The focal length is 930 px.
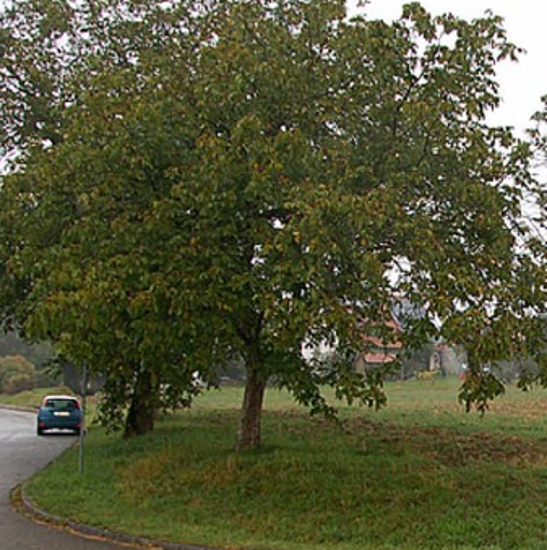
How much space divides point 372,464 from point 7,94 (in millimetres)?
14180

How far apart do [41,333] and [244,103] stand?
18.7ft

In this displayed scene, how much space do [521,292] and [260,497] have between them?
6.11 meters

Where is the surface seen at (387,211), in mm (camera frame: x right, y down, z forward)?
(1852, -1024, 15089)

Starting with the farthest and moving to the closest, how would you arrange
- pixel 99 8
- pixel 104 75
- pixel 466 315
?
pixel 99 8 → pixel 104 75 → pixel 466 315

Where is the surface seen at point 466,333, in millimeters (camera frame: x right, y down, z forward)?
(3173, 958, 15058)

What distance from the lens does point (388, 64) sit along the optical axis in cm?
1692

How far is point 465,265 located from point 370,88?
12.6 feet

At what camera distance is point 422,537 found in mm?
15112

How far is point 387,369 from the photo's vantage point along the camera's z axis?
16523 millimetres

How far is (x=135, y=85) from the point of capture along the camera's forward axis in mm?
18622

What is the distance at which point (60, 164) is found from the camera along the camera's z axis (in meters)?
18.2

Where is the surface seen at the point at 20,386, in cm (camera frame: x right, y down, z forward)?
(-2141, 952, 7898)

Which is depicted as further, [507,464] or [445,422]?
[445,422]

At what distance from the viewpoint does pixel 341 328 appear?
49.0 feet

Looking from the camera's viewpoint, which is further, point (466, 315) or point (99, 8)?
point (99, 8)

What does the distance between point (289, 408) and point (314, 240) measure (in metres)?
23.0

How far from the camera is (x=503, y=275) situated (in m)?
16.3

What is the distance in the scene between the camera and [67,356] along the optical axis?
16976 millimetres

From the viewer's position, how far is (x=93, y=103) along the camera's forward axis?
17.6 metres

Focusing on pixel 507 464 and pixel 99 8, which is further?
pixel 99 8

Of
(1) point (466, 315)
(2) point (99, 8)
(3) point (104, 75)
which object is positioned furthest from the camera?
(2) point (99, 8)

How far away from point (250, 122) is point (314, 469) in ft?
22.7
